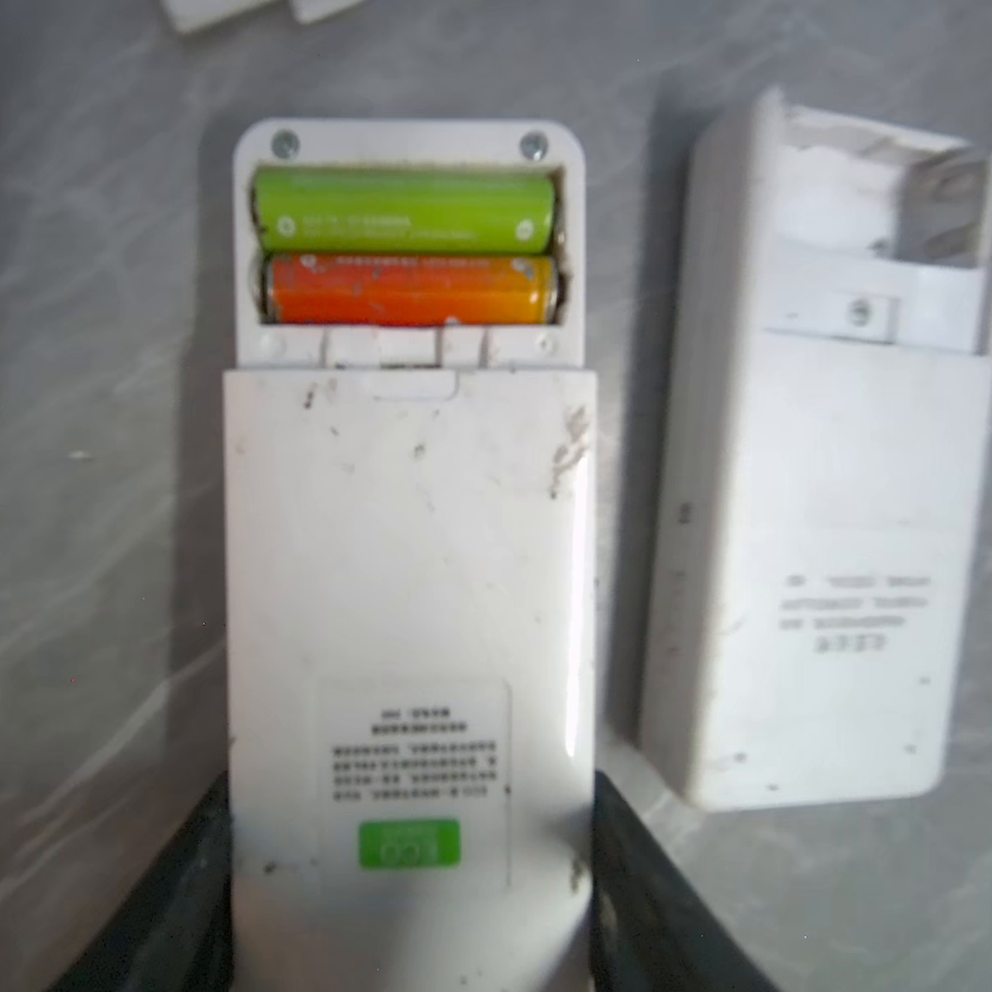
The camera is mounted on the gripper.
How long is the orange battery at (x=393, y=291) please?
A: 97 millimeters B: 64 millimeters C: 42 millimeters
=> C
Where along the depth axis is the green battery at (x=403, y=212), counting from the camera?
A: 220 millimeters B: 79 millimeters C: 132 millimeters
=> B
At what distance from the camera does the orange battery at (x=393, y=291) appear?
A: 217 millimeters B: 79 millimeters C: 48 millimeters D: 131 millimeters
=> B
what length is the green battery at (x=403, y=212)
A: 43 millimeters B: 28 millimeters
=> A
